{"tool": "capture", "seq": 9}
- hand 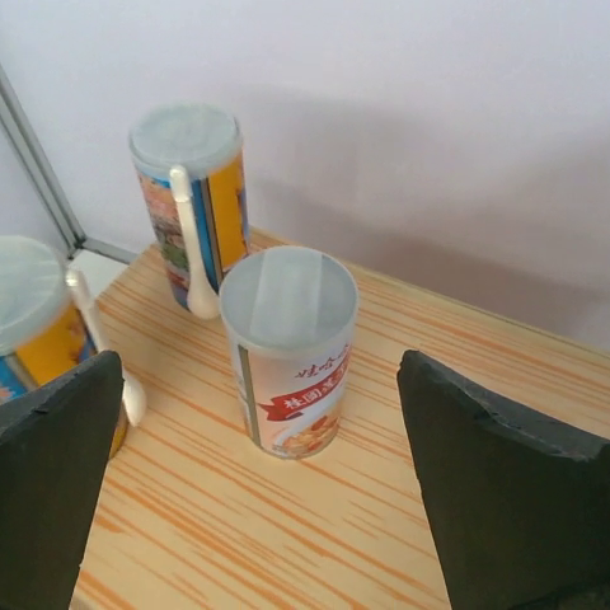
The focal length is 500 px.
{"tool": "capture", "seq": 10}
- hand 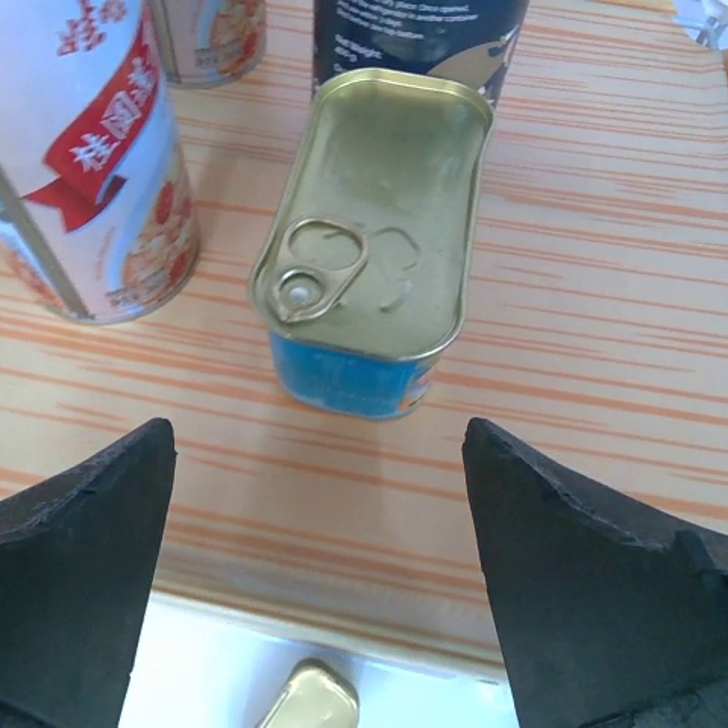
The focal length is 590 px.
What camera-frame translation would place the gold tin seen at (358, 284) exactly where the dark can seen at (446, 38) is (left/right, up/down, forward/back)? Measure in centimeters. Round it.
3 centimetres to the right / 8 centimetres up / 2 centimetres forward
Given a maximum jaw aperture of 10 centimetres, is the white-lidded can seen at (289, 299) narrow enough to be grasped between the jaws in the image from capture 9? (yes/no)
yes
